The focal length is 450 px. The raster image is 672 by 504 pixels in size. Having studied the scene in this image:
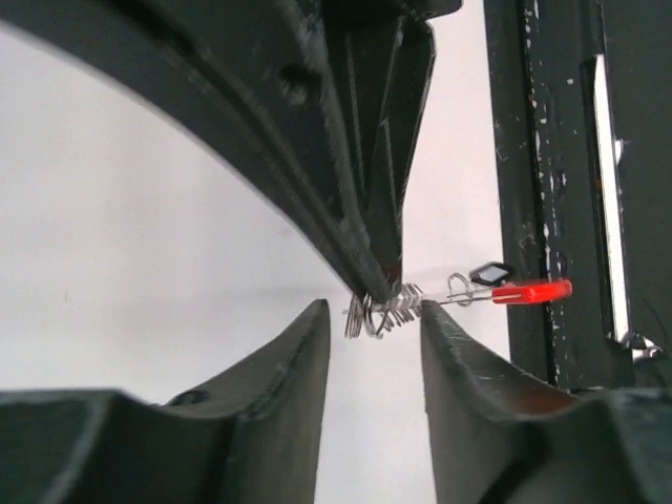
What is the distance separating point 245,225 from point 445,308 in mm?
228

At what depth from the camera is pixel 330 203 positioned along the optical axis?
109mm

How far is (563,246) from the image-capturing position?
1.192 feet

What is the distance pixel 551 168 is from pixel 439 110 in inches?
4.51

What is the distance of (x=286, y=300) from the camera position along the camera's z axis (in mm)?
469

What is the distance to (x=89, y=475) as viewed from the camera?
0.034 m

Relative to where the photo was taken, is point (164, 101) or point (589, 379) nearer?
point (164, 101)

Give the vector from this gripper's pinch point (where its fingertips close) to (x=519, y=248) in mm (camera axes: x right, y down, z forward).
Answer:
(148, -22, 233)

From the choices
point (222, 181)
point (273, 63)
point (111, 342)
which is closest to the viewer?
point (273, 63)

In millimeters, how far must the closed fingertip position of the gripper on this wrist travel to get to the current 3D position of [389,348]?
288

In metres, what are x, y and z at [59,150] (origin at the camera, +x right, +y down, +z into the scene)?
(-0.346, -0.128, 0.601)

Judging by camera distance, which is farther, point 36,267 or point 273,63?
point 36,267

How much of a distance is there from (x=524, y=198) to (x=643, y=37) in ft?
0.517

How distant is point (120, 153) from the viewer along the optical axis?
562mm

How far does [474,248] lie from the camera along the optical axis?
0.397 meters

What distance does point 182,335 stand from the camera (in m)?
0.520

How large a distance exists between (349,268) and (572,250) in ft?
0.995

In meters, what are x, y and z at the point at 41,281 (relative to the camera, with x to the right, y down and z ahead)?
(-0.373, 0.038, 0.609)

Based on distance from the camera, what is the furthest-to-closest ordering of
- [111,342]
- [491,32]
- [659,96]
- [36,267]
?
[36,267]
[111,342]
[491,32]
[659,96]

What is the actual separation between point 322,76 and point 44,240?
639mm

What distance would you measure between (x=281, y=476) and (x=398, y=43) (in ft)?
0.328

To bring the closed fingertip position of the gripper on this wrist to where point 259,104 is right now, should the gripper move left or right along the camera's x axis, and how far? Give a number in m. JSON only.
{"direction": "left", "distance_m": 0.027}

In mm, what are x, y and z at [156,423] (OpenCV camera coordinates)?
(-16, 16, 43)

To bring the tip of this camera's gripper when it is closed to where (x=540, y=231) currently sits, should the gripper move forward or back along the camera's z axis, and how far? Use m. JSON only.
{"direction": "forward", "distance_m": 0.225}

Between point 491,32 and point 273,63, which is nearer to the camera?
point 273,63

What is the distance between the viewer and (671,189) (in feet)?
1.084

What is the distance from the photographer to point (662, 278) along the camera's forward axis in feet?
1.089
